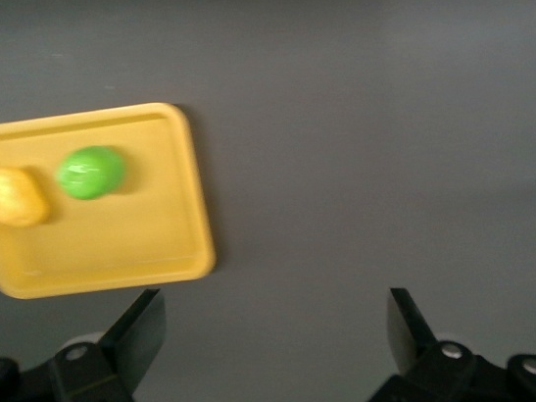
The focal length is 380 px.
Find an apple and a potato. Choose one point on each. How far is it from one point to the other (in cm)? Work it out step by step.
Apple: at (89, 172), depth ≈ 49.2 cm
Potato: at (13, 196), depth ≈ 51.5 cm
Offset in the image plane ≈ 12.4 cm
Depth offset = 51.5 - 49.2 = 2.3 cm
Straight-line distance = √(offset in the image plane² + depth offset²) = √(12.4² + 2.3²) = 12.6 cm
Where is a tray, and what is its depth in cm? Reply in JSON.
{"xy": [163, 244], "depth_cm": 58.0}
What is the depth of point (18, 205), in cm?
51.9
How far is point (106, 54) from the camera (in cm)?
52.1
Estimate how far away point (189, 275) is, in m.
0.56
